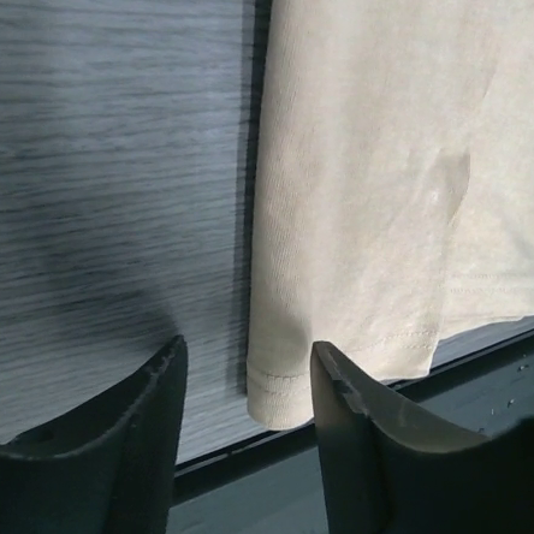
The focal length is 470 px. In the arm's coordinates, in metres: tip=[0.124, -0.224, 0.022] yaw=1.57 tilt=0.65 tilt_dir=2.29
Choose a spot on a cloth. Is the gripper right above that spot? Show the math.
Cloth: pixel (446, 143)
Where the gripper would land: (234, 332)
Gap right in the image ≈ 0.085 m
Gap up in the image ≈ 0.055 m
Image right, in the arm's axes = (cos(yaw), sin(yaw)) = (cos(1.57), sin(1.57)) = (0.001, 1.000)
Image up, in the arm's axes = (-sin(yaw), cos(yaw)) = (-1.000, 0.001)
Move = gap right · image right + gap up · image up = 0.085 · (0.001, 1.000) + 0.055 · (-1.000, 0.001) = (-0.055, 0.085) m
New position = tip + move = (0.124, -0.224) + (-0.055, 0.085) = (0.069, -0.139) m
Length of the move = √((-0.055)² + 0.085²) = 0.101 m
Lined up (within 0.02 m)? 0.101 ≥ 0.02, so no
